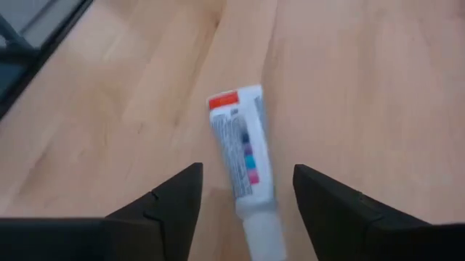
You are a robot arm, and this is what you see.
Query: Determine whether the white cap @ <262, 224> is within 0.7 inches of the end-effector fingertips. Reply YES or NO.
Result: NO
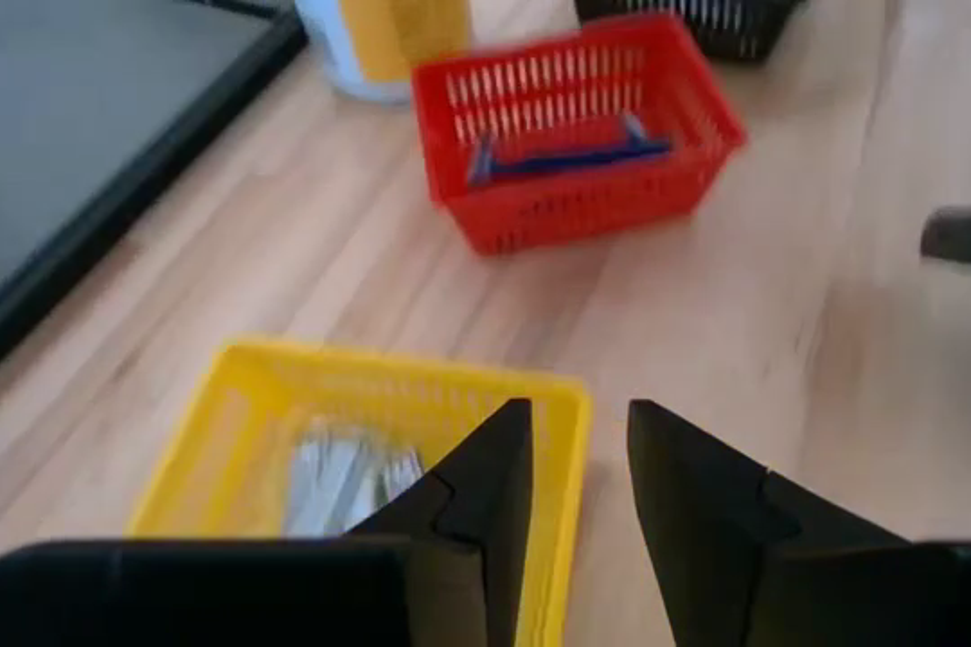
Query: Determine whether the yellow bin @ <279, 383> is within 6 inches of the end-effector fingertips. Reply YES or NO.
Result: NO
